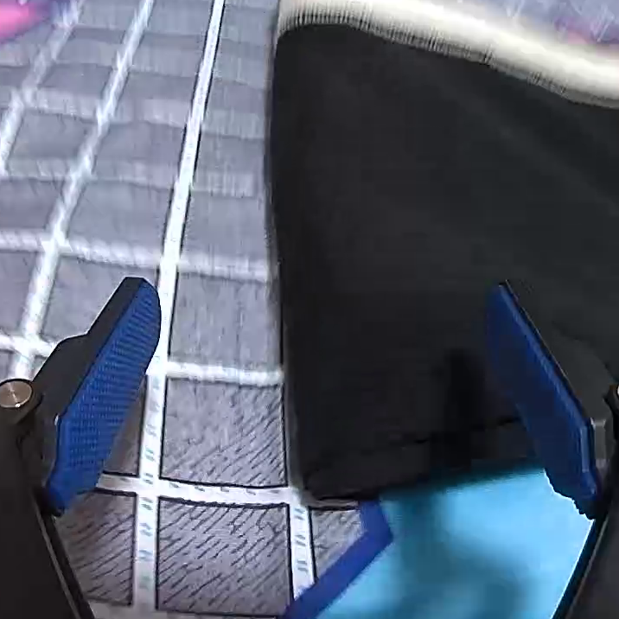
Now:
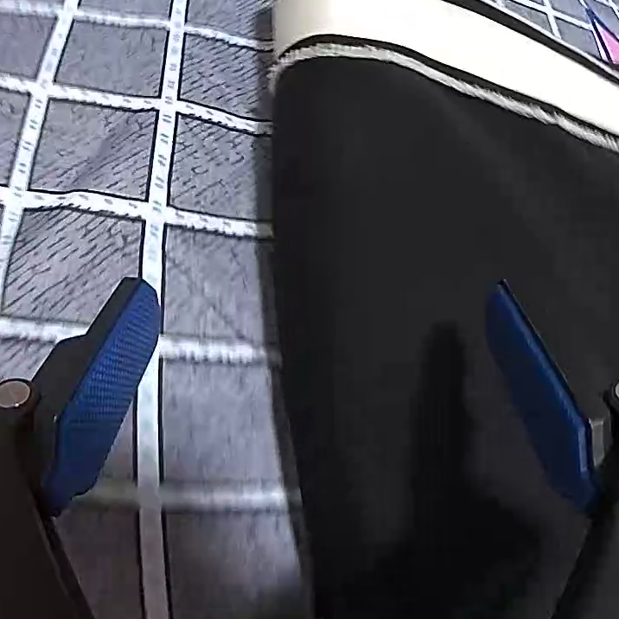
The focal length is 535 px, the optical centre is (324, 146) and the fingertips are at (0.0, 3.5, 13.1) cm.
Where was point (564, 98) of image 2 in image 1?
[512, 56]
